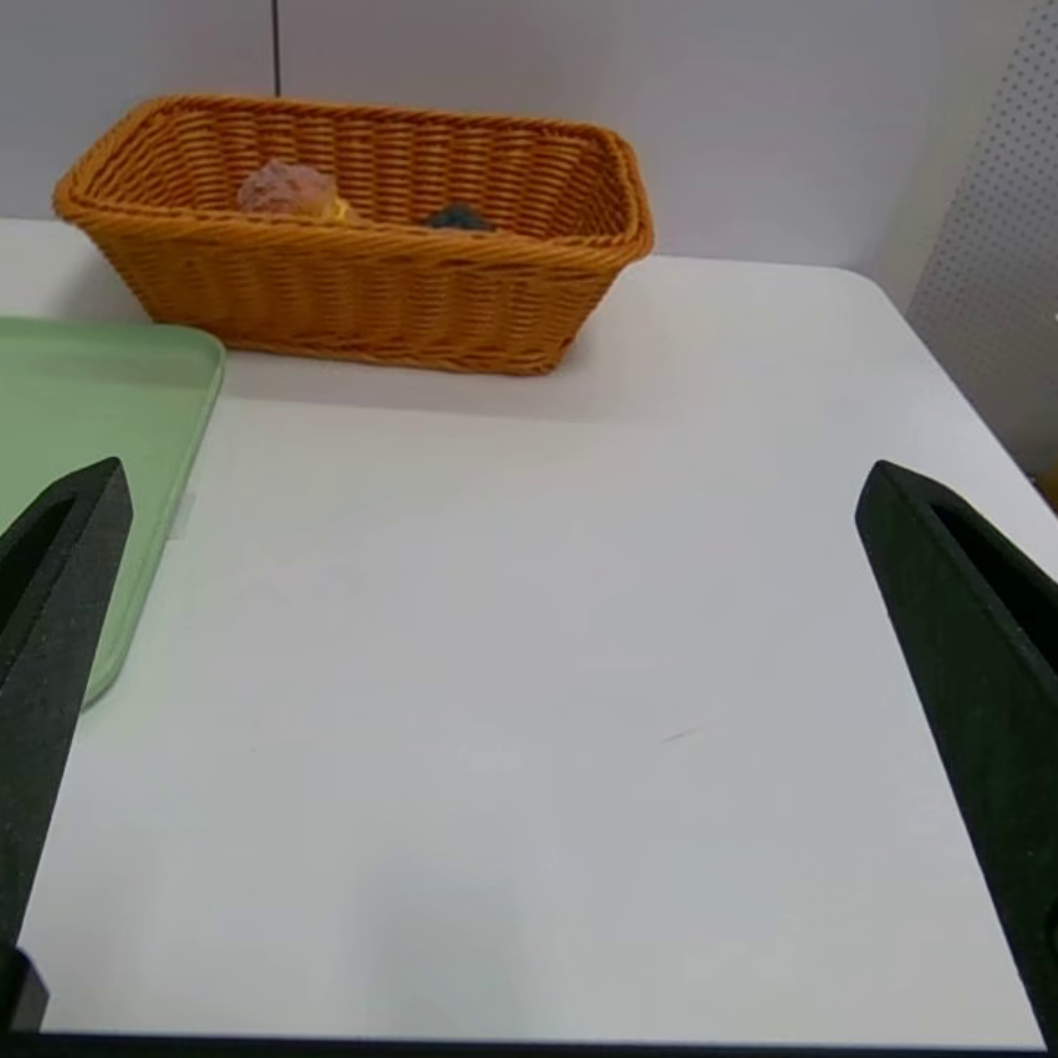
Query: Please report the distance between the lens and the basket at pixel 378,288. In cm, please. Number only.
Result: 46.9
